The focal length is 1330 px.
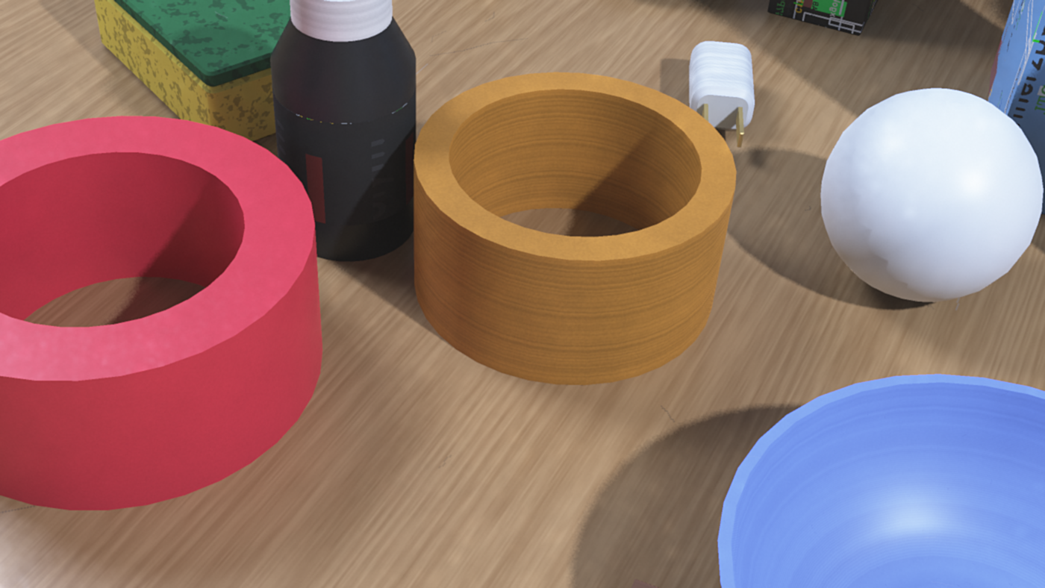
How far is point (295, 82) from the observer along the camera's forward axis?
39.4cm

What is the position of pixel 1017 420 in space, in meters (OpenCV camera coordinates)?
(0.129, 0.033, 0.348)

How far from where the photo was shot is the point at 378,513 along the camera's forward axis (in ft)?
1.166

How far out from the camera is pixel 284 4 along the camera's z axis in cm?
48.7

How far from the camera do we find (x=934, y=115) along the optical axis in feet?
1.298

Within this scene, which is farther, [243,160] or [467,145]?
[467,145]

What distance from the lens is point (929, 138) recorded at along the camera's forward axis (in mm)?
391

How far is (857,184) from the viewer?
401 mm

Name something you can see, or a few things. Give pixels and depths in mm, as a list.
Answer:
- charger (722,86): 491 mm

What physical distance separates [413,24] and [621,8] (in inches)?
3.53

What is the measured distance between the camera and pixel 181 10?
48.0cm

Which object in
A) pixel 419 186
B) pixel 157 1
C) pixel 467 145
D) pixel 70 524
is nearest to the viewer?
pixel 70 524

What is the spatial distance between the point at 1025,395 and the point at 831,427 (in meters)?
0.051

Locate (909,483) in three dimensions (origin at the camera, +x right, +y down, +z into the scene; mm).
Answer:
(102, 50, 352)

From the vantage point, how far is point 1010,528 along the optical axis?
349mm

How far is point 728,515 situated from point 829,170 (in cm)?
14.9

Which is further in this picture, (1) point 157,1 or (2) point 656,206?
(1) point 157,1

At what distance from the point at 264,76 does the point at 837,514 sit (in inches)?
9.76
